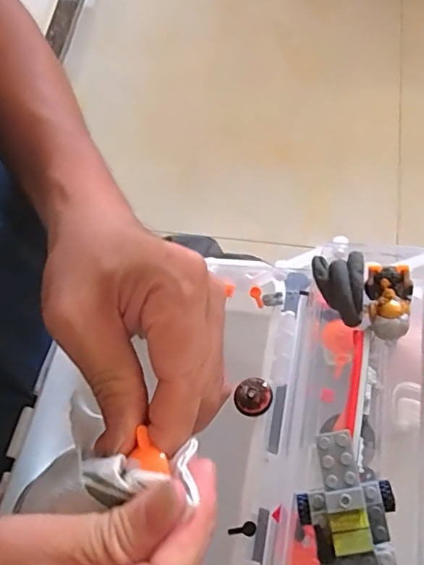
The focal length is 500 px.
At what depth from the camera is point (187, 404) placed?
218mm

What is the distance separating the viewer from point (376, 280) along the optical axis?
0.882ft

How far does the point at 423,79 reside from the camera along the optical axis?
4.798 ft

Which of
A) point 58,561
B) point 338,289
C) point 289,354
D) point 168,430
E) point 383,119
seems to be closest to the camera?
point 58,561

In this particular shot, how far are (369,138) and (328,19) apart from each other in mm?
311

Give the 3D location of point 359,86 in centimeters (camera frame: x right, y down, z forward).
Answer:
(37.2, -49.0, 124.0)

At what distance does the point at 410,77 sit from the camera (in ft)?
4.845

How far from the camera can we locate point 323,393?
11.52 inches

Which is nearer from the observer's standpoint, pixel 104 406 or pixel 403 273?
pixel 104 406

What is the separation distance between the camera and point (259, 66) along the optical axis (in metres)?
1.288

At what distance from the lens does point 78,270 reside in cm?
24.0

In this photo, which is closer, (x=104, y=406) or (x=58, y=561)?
(x=58, y=561)

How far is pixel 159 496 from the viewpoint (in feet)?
0.641

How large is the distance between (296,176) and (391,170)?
24.6 centimetres

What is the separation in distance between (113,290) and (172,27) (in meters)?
1.263

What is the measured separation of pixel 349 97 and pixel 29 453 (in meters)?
1.185

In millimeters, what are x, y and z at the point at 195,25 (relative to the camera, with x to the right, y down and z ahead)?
(-36, -649, 1305)

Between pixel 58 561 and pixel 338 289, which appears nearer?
pixel 58 561

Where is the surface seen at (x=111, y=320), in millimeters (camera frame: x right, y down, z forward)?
(-45, 18, 236)

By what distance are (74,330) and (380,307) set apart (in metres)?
0.152

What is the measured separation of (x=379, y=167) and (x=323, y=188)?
0.150 meters

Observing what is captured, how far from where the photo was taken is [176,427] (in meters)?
0.219

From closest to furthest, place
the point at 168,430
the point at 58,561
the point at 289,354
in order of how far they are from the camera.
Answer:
1. the point at 58,561
2. the point at 168,430
3. the point at 289,354
